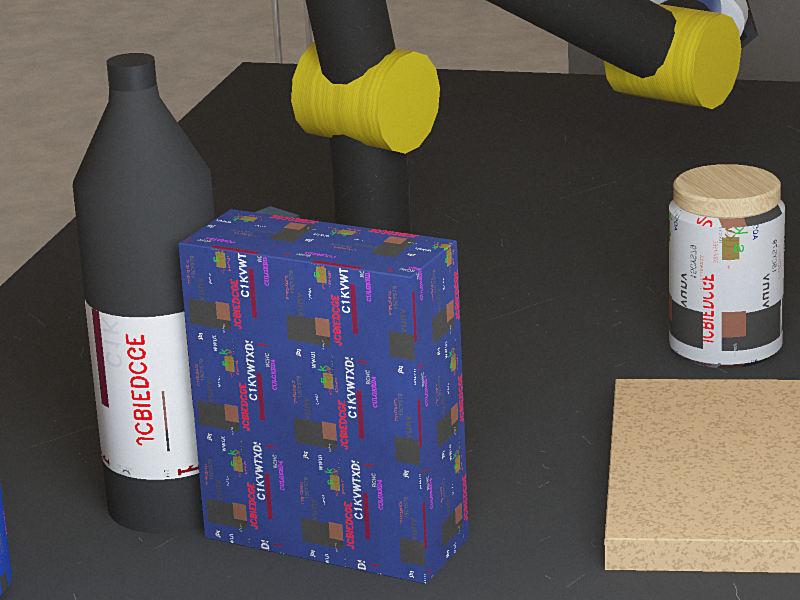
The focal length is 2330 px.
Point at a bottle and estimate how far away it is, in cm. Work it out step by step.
Location: (141, 298)
Edges: (128, 53), (179, 531)
Span in the image = sqrt((179 - 128)^2 + (531 - 53)^2) = 481 px
Physical span ≈ 31.7 cm
Distance from the camera = focal length * physical span / span in the image = 2330 * 31.7 / 481 = 153.6 cm
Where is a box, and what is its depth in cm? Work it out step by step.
Location: (328, 391)
Edges: (317, 221), (331, 563)
Span in the image = sqrt((331 - 317)^2 + (563 - 221)^2) = 342 px
Physical span ≈ 21.8 cm
Distance from the camera = focal length * physical span / span in the image = 2330 * 21.8 / 342 = 148.5 cm
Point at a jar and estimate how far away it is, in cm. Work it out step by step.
Location: (726, 265)
Edges: (727, 164), (727, 367)
Span in the image = 367 - 164 = 203 px
Physical span ≈ 15.1 cm
Distance from the camera = focal length * physical span / span in the image = 2330 * 15.1 / 203 = 173.3 cm
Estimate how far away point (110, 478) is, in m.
1.537
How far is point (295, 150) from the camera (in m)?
2.225
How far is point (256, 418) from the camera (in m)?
1.465
